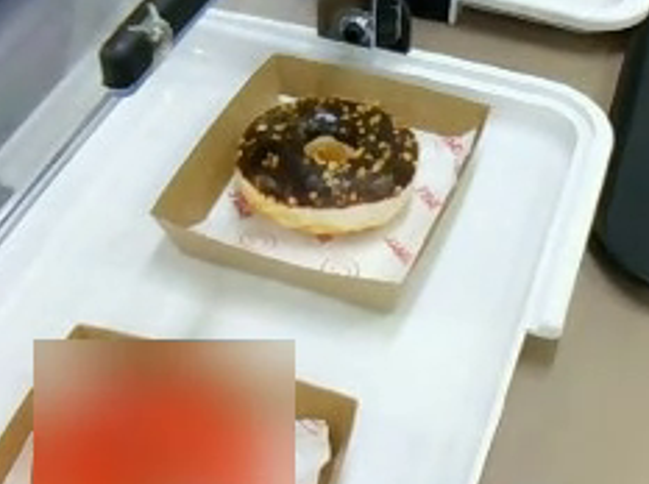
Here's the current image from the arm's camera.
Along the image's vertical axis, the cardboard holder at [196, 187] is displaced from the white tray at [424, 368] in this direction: up.
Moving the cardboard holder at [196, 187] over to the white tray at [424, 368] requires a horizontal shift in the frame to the right.
